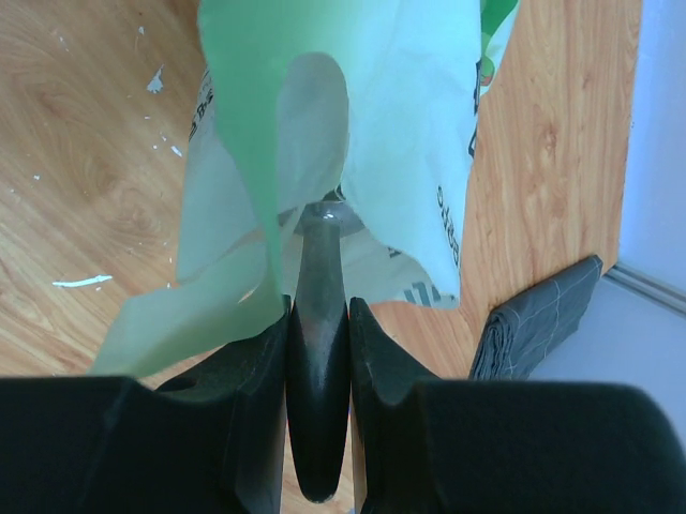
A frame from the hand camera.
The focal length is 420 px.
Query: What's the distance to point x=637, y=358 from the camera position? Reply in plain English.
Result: Roughly 67.8 cm.
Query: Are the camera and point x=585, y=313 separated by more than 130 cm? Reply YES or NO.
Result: NO
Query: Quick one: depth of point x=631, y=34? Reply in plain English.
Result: It's roughly 46.5 cm from the lens.
